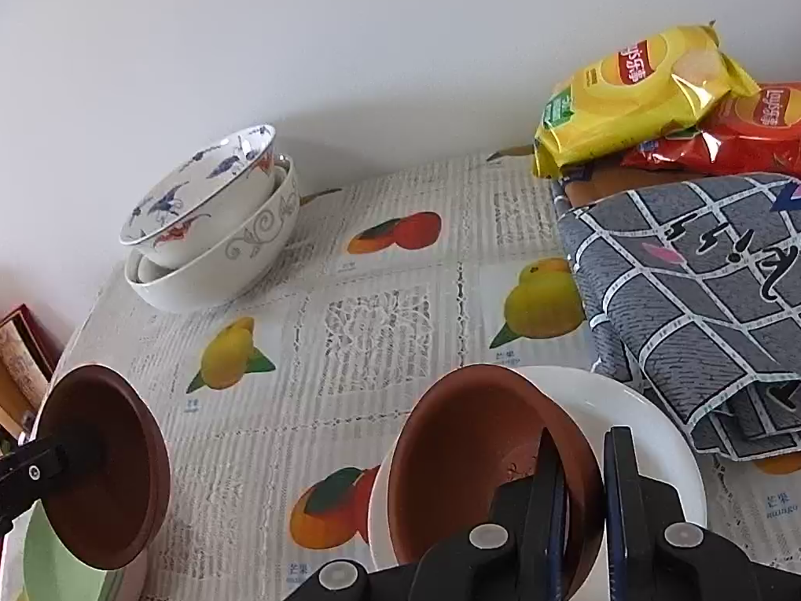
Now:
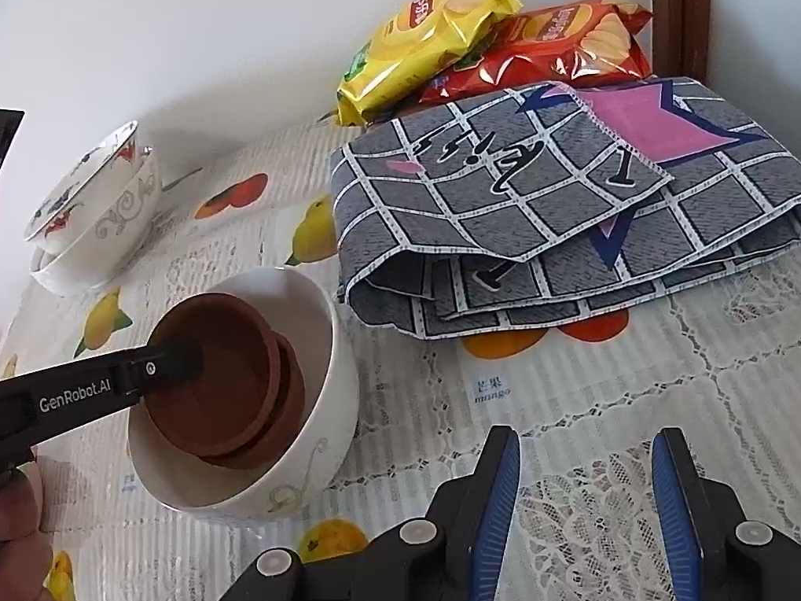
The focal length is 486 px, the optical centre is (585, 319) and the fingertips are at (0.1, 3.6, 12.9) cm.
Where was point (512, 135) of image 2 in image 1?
[770, 236]
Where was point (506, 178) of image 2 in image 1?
[771, 284]
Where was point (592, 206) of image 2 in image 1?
out of view
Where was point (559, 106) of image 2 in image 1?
out of view
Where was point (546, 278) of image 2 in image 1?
out of view
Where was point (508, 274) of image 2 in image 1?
[798, 393]
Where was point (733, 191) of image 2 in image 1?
out of view
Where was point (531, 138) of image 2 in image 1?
[786, 241]
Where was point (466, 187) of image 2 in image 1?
[737, 290]
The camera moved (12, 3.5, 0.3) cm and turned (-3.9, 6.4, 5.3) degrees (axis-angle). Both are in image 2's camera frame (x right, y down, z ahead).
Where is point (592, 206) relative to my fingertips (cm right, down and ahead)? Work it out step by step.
Same point in image 1: out of view, so can't triangulate
Depth ≈ 24.8 cm
Right of the camera = (x − centre x) × depth / focal length = (592 − 585) × 24.8 / 486 = 0.4 cm
Down from the camera = (y − centre y) × depth / focal length = (206 − 319) × 24.8 / 486 = -5.8 cm
Offset = (right, down, depth) − fingertips = (0.4, -5.8, 24.8) − (0.1, 3.6, 12.9) = (0.3, -9.4, 11.9) cm
Between the fingers? no
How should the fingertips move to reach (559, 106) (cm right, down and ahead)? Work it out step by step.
Same point in image 1: out of view, so can't triangulate
Depth ≈ 28.7 cm
Right of the camera ≈ -1.7 cm
Down from the camera ≈ -13.5 cm
Offset = (right, down, depth) − fingertips = (-1.7, -13.5, 28.7) − (0.1, 3.6, 12.9) = (-1.8, -17.1, 15.8) cm
Between the fingers? no
